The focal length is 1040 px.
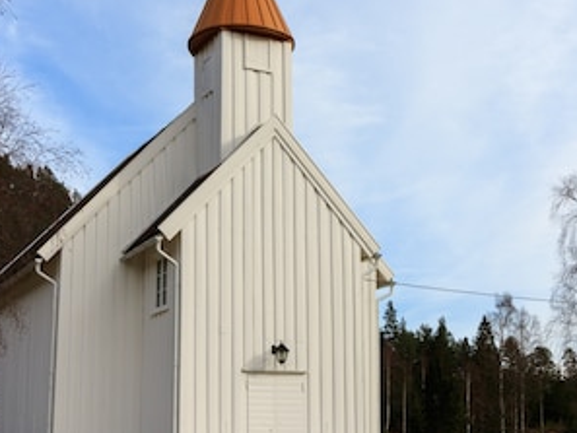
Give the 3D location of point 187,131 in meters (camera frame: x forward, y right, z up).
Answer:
(22.60, -2.21, 1.87)

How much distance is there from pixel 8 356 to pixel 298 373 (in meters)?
8.75

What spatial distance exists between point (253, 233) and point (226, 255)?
715 millimetres

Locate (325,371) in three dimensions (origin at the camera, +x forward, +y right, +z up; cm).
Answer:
(1993, 71, -297)

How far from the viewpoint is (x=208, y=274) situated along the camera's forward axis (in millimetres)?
19267

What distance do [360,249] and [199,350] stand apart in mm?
3977

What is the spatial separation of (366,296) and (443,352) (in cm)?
5069

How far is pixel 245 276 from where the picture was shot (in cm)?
1961

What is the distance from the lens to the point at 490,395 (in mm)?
74895

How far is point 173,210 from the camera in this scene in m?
19.1

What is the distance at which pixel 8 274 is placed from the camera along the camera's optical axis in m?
22.9

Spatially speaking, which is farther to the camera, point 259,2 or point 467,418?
point 467,418

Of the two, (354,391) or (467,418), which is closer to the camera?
(354,391)

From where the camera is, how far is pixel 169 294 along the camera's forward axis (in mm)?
19491

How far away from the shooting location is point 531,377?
78.5 meters

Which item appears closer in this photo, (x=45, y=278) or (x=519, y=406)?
(x=45, y=278)

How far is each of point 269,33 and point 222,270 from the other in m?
5.62

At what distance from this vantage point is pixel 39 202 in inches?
870

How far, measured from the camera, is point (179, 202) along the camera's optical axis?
19.4 metres

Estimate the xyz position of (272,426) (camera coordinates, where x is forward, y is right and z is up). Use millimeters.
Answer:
(19334, -287, -3884)

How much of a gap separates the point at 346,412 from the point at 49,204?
28.4ft
